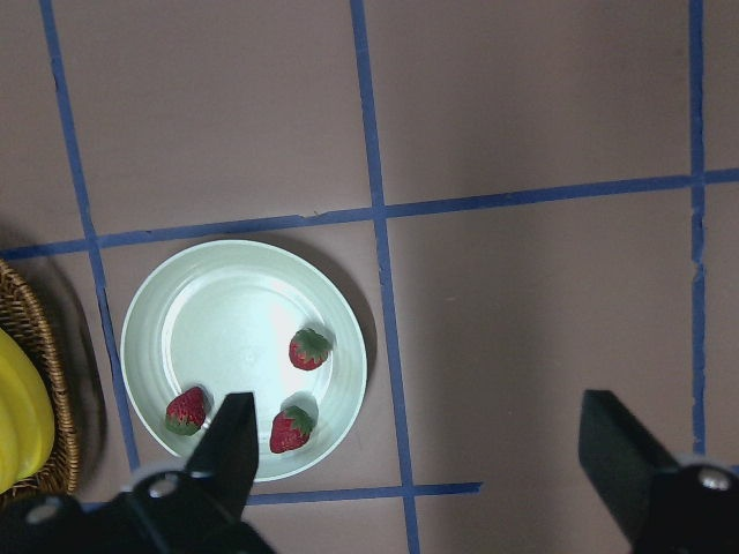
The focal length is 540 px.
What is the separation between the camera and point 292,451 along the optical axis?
448mm

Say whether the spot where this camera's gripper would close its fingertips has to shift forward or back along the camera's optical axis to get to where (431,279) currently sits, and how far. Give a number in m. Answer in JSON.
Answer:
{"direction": "forward", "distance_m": 0.266}

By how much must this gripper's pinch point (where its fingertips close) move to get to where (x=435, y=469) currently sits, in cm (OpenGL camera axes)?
(3.6, -12.5, -29.5)

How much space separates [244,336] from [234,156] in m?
0.145

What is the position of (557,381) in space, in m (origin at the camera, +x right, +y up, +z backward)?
(0.143, -0.085, -0.432)

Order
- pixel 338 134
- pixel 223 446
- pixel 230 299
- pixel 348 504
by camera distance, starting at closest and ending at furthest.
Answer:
pixel 223 446 → pixel 338 134 → pixel 230 299 → pixel 348 504

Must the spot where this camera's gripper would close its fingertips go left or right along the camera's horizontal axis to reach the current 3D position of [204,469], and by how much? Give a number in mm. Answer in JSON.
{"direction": "left", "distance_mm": 47}

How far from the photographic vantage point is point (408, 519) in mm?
464

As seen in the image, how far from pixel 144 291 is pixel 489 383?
0.929ft

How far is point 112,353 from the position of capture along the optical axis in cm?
45.7

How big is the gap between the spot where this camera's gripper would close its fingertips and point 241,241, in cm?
27.9

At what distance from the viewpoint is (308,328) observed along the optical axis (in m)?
0.425

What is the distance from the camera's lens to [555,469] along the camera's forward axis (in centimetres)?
44.6

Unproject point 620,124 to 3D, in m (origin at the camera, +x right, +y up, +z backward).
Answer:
(0.177, 0.111, -0.395)

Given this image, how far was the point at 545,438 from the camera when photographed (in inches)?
17.38

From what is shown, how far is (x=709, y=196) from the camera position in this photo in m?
0.400

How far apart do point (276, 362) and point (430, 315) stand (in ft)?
0.433

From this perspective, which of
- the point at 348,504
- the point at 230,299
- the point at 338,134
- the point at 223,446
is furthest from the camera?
the point at 348,504

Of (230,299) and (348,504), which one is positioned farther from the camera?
(348,504)

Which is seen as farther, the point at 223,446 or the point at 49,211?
the point at 49,211

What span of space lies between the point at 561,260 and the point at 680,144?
0.118m

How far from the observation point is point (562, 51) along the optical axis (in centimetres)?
38.9

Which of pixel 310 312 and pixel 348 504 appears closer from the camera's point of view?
pixel 310 312

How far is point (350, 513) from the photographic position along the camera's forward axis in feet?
1.534

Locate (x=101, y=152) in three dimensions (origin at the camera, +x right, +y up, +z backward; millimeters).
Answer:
(-220, 97, -427)

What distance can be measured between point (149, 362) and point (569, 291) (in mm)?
343

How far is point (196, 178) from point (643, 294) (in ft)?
1.178
